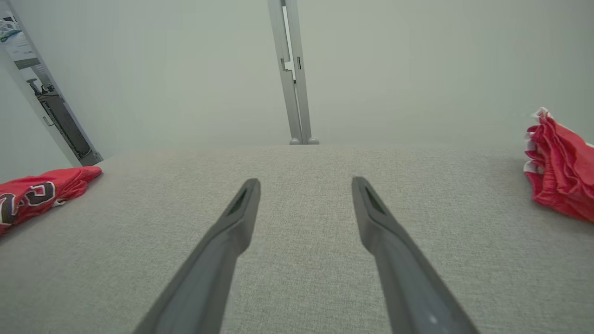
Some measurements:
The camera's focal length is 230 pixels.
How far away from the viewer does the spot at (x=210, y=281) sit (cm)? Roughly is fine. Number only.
6
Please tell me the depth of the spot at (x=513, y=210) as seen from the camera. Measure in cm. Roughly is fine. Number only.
24
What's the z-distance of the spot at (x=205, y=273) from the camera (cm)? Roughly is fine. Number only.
6
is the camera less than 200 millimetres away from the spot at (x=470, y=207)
No.
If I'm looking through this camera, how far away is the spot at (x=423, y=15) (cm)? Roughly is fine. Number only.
56
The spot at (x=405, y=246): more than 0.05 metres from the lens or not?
Yes.
